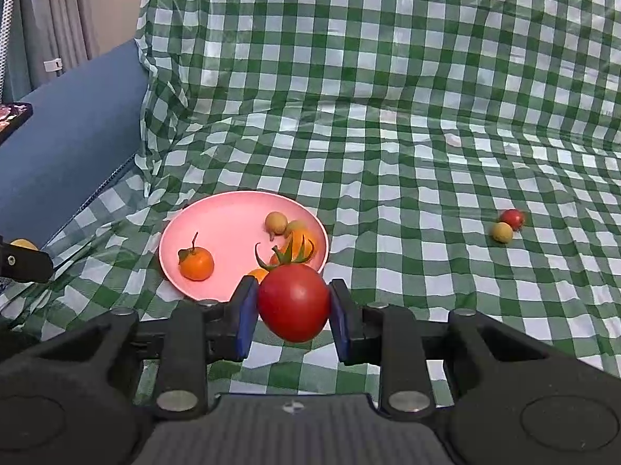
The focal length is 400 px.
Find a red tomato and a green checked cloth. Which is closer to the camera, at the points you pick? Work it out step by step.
Red tomato: at (294, 302), depth ≈ 12.7 cm
Green checked cloth: at (408, 71), depth ≈ 69.4 cm
Compare the depths: 12.7 < 69.4
Closer: red tomato
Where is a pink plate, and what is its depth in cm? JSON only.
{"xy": [226, 221], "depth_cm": 51.7}
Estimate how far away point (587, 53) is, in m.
0.604
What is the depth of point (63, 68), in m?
0.951
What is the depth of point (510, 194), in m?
0.564
